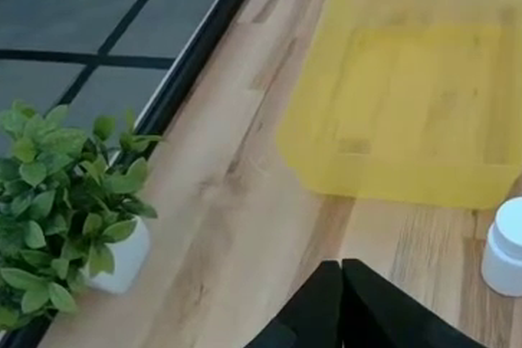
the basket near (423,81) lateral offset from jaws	right: 4.3 inches
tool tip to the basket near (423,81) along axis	14.9 inches
